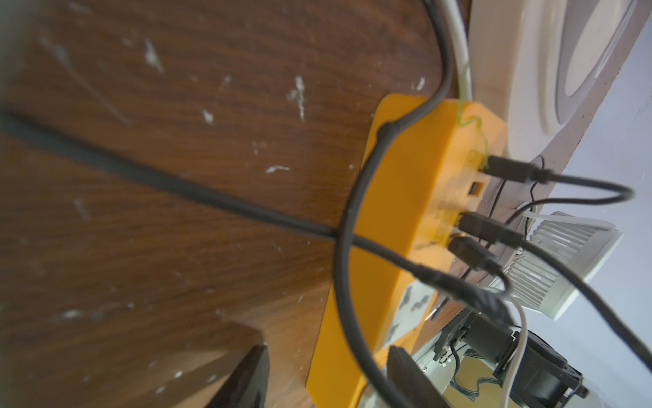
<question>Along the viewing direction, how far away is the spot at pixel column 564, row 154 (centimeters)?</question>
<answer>It's about 36.1 cm away.</answer>
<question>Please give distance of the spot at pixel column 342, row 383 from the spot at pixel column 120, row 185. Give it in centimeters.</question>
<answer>Roughly 12.2 cm in a straight line.</answer>
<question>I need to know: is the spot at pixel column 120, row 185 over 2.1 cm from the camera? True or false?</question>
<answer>True.</answer>
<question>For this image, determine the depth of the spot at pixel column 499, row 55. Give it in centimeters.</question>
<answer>That's 10.2 cm.</answer>
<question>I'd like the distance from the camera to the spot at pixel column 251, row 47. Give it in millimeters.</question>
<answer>About 55 mm.</answer>
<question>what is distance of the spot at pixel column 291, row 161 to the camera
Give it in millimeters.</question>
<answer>I'd say 74 mm.</answer>
